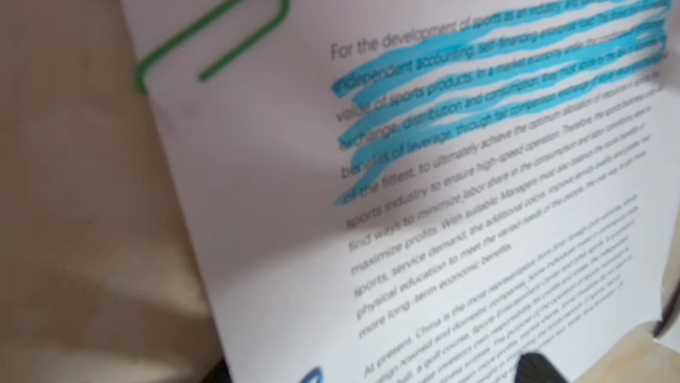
Compared with the blue paperclip at (314, 373), does the green paperclip at (234, 0) have more room between it and the photo's top edge?
no
Rebuilding this photo as paper cutout layers, should the blue paperclip at (314, 373) be placed behind the green paperclip at (234, 0)?
yes
If you swept your gaze across the photo from one side edge to the other, which edge, right or left, should you start from to reach the green paperclip at (234, 0) as early as possible?
left
For an observer way out past the green paperclip at (234, 0) and the blue paperclip at (314, 373), facing the camera, which would be the background object, the blue paperclip at (314, 373) or the green paperclip at (234, 0)?
the green paperclip
